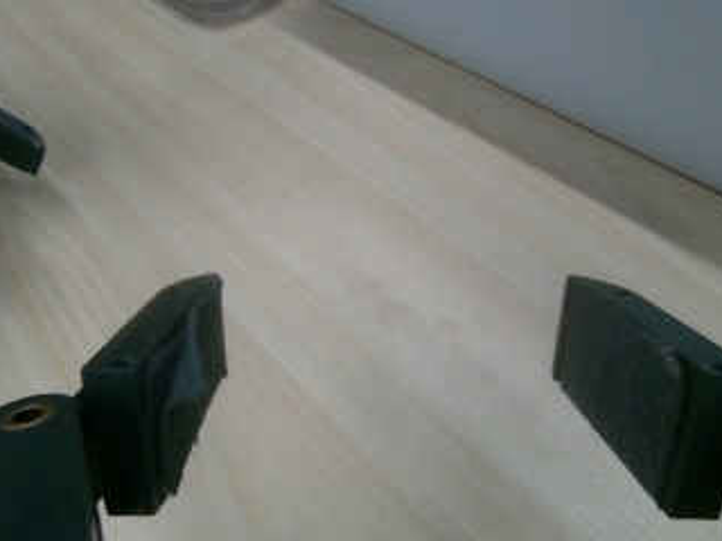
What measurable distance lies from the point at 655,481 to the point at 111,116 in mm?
284

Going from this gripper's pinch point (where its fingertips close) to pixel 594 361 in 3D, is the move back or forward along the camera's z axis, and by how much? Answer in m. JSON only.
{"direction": "back", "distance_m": 0.021}

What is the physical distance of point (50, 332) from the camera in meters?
0.202

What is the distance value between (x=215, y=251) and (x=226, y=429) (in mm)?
76

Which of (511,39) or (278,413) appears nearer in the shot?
(278,413)

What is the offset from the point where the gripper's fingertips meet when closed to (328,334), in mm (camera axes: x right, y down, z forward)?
(-17, 18, 72)

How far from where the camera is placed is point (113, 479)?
67mm

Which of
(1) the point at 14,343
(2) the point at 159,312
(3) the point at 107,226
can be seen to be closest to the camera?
(2) the point at 159,312

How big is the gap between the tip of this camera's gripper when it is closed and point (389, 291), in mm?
77

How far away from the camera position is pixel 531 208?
7.82 inches

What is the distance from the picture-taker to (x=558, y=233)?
192mm

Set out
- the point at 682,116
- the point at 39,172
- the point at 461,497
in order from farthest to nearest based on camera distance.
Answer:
the point at 39,172 → the point at 682,116 → the point at 461,497

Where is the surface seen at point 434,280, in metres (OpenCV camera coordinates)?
(0.028, 0.004, 0.189)

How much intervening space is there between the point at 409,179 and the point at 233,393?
4.50 inches

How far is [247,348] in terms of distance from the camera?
0.186 meters

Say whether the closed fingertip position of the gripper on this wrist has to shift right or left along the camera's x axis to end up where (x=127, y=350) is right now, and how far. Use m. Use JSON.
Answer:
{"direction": "left", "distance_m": 0.038}

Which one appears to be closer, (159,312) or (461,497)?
(159,312)

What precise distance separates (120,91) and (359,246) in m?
0.176

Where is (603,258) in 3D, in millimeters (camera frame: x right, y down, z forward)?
(90, -5, 185)

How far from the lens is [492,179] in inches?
8.19

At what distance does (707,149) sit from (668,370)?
14.2 centimetres

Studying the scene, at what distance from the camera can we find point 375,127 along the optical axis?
231mm

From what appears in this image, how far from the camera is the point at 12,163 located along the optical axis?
22.6cm

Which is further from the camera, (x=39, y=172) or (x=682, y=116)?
(x=39, y=172)

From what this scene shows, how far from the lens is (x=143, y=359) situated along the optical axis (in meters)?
0.066

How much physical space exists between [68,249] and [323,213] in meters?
0.121

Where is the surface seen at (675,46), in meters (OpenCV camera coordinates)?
(0.099, -0.071, 0.157)
